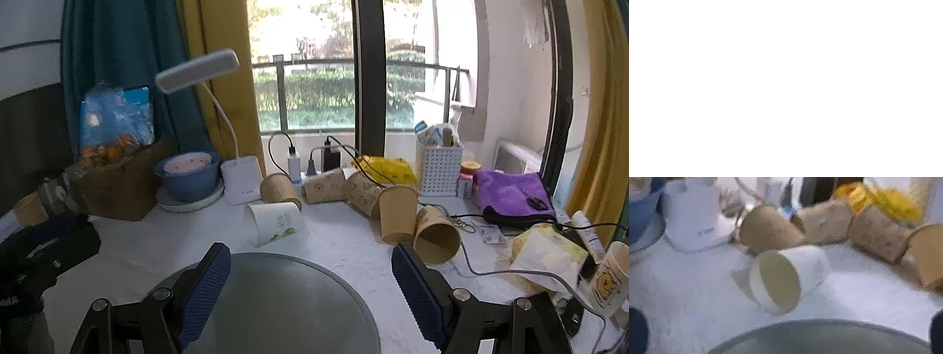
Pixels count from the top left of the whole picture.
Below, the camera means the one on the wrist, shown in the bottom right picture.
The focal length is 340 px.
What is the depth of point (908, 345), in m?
0.343
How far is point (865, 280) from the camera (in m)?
0.462
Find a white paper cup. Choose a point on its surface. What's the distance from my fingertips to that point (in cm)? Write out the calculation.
Where the fingertips would meet: at (785, 306), depth ≈ 13.1 cm
White paper cup: at (789, 278), depth ≈ 35.9 cm
Forward = object depth - fingertip depth = 35.9 - 13.1 = 22.8 cm
Right of the fingertips ≈ 0.4 cm
Down from the fingertips ≈ 3.0 cm
Straight-line distance = √(forward² + right² + down²) = √(22.8² + 0.4² + 3.0²) = 23.0 cm
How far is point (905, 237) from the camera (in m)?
0.479
